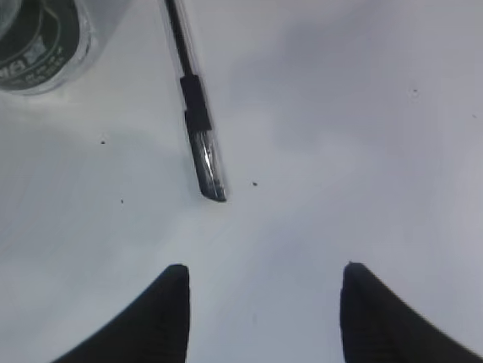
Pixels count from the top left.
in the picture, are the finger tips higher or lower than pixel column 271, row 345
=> The finger tips are higher in the picture.
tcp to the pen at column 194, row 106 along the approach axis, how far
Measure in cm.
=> 11.8 cm from the fingertips.
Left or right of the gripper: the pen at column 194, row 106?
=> The answer is left.
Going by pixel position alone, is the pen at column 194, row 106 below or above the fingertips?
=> In the picture, the pen at column 194, row 106 is above the fingertips.
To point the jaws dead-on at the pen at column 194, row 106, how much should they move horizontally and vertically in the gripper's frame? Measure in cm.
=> It's 3.6 cm left and 3.3 cm up.
